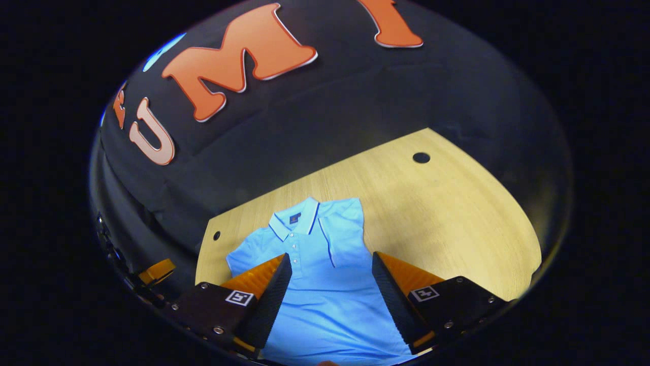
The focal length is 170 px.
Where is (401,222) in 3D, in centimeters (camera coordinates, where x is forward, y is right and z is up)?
(32.1, 16.3, -8.8)

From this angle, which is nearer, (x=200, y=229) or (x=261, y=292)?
(x=261, y=292)

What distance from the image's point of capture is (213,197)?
0.554 m

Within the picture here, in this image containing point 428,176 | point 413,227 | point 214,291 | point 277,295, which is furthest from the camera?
point 428,176

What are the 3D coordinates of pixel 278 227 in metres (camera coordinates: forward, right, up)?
(0.435, -0.134, -0.130)

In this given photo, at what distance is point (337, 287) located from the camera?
270mm

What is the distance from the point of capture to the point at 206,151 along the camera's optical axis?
0.386 meters

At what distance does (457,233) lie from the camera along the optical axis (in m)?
0.240

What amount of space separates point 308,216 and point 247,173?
10.50 inches

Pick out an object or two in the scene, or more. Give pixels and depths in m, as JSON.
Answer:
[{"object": "shirt", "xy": [330, 305], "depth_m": 0.243}, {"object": "folded sleeve", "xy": [345, 229], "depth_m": 0.355}, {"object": "collar", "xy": [294, 218], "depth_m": 0.443}, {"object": "table", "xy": [457, 213], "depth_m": 0.268}]

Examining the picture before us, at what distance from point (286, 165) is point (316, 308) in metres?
0.456

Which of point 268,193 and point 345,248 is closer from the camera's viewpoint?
point 345,248

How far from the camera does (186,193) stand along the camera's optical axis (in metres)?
0.481

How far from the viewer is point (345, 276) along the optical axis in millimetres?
282

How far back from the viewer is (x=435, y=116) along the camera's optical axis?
1.331ft

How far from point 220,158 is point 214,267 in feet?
1.452

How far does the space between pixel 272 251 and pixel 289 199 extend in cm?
20.0

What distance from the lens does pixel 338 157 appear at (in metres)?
0.524
